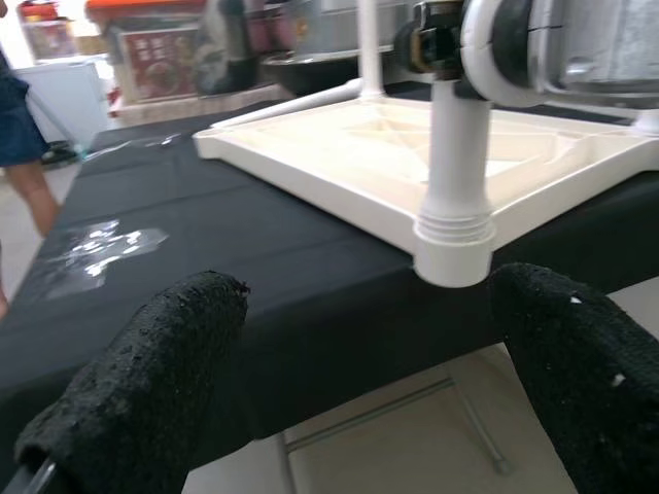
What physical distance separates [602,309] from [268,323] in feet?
0.822

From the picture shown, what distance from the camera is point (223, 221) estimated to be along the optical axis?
0.446m

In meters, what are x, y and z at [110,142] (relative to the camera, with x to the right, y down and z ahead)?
(-0.442, -0.206, 0.823)

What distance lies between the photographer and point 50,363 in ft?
0.887

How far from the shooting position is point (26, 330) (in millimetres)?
305

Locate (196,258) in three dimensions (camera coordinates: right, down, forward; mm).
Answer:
(-125, 12, 381)

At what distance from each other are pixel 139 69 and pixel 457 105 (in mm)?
1258

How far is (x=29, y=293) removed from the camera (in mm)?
353

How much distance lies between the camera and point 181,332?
7.2 centimetres

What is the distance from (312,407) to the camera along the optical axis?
1.067ft

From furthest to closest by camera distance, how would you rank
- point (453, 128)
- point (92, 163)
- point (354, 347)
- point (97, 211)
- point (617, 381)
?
point (92, 163)
point (97, 211)
point (354, 347)
point (453, 128)
point (617, 381)

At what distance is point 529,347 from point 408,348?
26.3 centimetres

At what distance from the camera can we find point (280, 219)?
0.437 metres

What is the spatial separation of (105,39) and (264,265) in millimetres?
1163

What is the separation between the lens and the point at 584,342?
0.069 m

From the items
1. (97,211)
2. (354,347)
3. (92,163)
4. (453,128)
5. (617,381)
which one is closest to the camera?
(617,381)

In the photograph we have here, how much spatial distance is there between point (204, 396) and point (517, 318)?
0.067 metres

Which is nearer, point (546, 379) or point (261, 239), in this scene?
point (546, 379)

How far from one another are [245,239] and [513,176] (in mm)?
252

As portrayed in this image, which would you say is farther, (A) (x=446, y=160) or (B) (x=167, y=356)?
(A) (x=446, y=160)

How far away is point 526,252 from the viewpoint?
1.148 ft

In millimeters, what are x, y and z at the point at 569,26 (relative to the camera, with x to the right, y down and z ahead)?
(90, -83, 157)

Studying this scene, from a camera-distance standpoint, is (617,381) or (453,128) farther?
(453,128)
